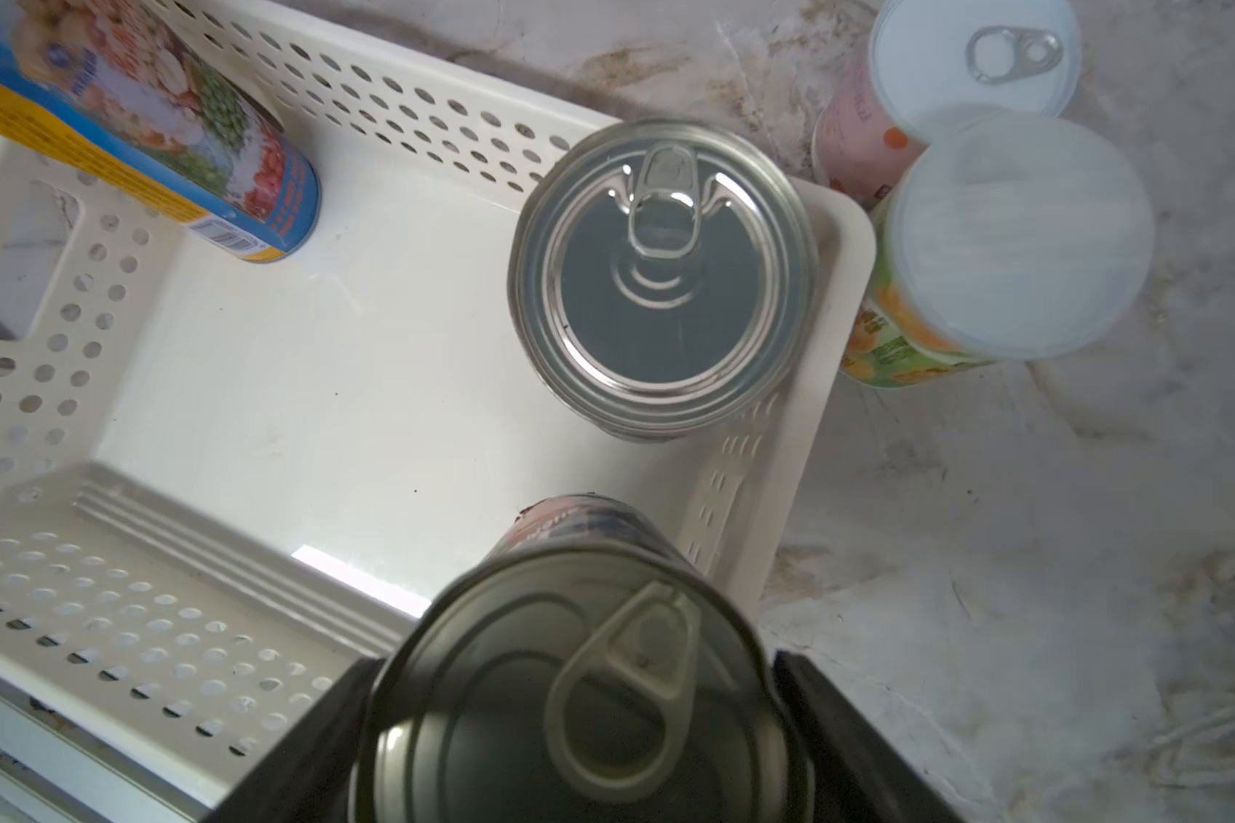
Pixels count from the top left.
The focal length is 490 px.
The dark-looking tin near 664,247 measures 8.5 cm across.
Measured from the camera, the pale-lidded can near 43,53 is 14.4 cm away.
